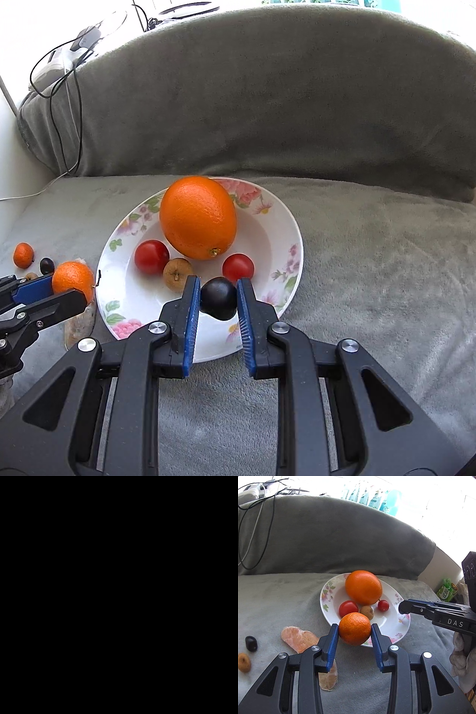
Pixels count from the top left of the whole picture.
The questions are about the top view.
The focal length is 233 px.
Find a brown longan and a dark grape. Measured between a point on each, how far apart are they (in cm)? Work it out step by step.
Brown longan: pixel (177, 274), depth ≈ 17.8 cm
Dark grape: pixel (218, 298), depth ≈ 11.6 cm
Difference across the image ≈ 3.1 cm
Depth difference = 17.8 - 11.6 = 6.2 cm
Total distance = √(difference across the image² + depth difference²) = √(3.1² + 6.2²) = 6.9 cm
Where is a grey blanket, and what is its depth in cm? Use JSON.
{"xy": [383, 258], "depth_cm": 16.2}
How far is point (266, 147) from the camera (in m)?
0.261
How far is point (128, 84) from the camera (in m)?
0.238
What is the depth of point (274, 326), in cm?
8.0
